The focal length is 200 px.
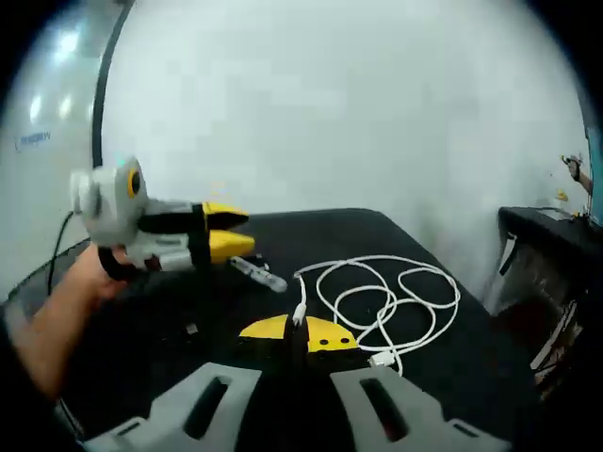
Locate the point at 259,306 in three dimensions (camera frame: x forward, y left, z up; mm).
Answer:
(233, 53, -99)

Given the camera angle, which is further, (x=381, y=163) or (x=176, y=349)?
(x=381, y=163)

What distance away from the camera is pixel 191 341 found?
169mm

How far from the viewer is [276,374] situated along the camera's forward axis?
5.5 centimetres

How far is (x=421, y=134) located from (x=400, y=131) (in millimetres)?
82

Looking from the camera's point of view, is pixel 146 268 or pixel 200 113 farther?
pixel 200 113

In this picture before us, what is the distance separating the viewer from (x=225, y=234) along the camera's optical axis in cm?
18.8

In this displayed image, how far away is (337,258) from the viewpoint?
341mm

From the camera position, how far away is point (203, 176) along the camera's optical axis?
61.8 cm

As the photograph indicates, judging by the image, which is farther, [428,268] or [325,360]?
[428,268]

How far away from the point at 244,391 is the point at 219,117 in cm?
70.3

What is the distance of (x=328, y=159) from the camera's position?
0.58 m

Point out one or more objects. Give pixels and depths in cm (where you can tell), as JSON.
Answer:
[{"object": "white wire", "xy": [386, 292]}, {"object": "plain white wall", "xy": [358, 104], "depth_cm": 51.4}, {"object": "black table", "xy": [443, 377]}]

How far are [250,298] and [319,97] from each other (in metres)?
0.58

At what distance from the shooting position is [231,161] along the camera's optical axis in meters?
0.60

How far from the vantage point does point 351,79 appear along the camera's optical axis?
48.6 centimetres

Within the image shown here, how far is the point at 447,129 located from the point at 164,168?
1062 millimetres

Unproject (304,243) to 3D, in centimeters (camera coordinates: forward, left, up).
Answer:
(41.7, -0.7, -3.3)
